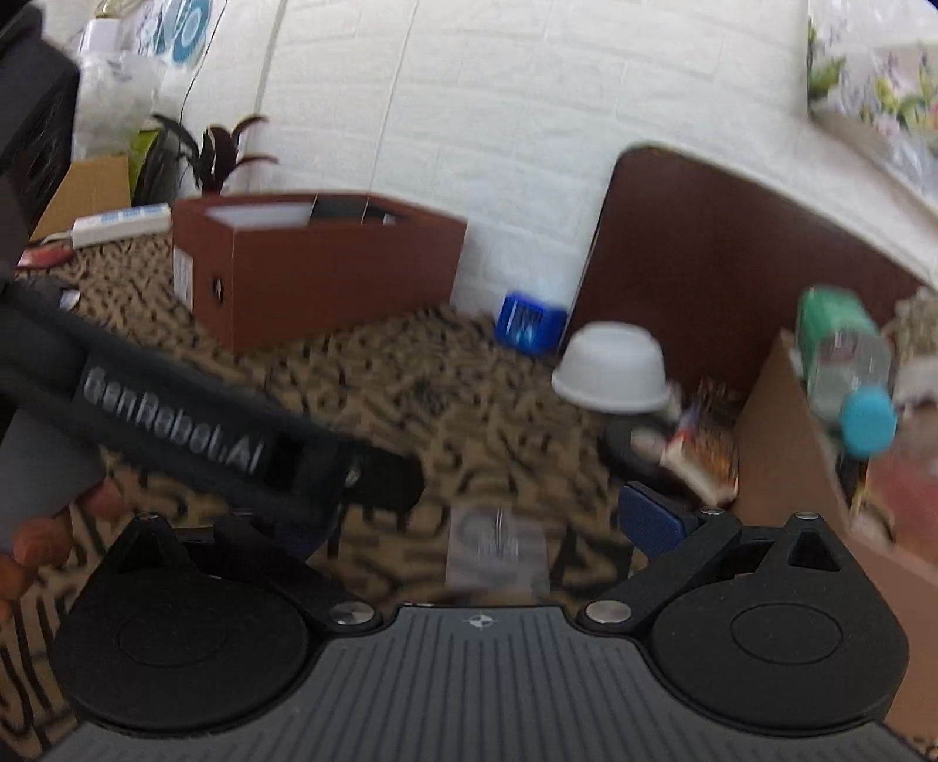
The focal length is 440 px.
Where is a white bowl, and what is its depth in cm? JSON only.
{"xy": [610, 368], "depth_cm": 36.5}
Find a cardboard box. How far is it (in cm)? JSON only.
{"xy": [786, 472], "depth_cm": 20.3}
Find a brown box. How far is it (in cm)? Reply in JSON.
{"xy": [268, 271], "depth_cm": 30.8}
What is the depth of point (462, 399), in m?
0.348
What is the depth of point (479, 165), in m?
0.477
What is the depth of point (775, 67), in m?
0.278
